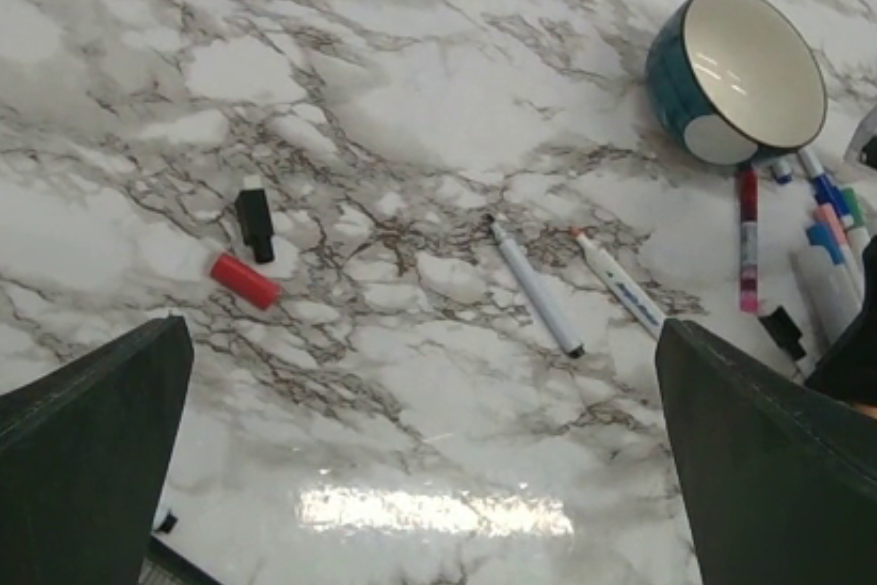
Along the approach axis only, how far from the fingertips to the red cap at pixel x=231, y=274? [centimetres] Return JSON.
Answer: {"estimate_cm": 14.2}
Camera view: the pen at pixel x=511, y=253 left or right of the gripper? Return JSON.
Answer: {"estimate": "right"}
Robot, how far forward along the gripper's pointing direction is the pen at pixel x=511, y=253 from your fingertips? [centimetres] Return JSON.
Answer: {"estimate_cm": 19.2}
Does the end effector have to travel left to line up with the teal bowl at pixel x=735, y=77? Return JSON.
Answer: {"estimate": false}
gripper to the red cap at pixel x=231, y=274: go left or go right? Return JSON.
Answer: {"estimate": "left"}
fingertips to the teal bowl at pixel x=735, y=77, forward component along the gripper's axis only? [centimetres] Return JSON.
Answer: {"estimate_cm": 32.1}
